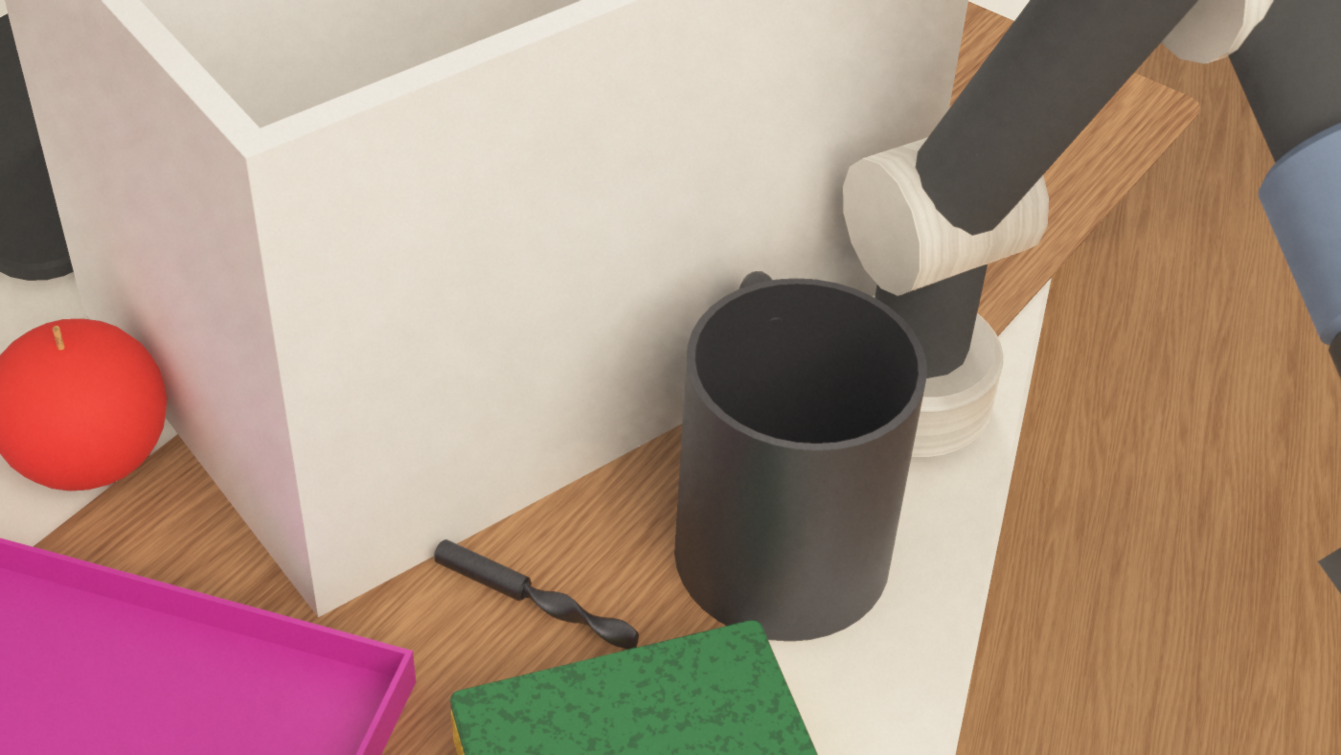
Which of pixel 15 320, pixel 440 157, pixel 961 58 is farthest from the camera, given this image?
pixel 961 58

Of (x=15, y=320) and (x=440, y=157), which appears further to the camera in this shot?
(x=15, y=320)

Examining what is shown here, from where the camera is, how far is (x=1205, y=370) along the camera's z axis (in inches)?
70.74

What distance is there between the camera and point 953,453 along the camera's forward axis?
782mm

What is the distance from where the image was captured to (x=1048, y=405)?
69.17 inches

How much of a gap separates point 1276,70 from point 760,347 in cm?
22.0

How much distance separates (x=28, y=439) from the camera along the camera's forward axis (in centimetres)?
70.8

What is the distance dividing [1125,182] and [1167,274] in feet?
3.354

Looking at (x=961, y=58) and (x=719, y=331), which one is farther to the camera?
(x=961, y=58)

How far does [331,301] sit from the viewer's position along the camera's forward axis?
24.05 inches

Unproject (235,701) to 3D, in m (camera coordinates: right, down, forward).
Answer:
(-0.155, 0.116, 0.679)

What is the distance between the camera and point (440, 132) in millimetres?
595

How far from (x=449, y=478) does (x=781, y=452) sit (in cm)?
14.0

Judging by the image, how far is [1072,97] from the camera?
1.992ft

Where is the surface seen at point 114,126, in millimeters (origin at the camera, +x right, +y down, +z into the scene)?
(-191, -86, 654)

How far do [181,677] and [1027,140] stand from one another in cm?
35.3

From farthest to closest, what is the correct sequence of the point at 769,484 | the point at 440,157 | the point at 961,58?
the point at 961,58, the point at 769,484, the point at 440,157

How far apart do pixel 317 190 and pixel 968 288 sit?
27.0 cm

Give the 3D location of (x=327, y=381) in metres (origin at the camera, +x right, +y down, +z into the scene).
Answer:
(-0.114, 0.001, 0.633)

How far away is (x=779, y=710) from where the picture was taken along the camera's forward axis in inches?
25.85

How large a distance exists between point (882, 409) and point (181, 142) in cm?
27.2

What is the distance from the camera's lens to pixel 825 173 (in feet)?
2.427

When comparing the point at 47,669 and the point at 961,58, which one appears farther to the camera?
the point at 961,58
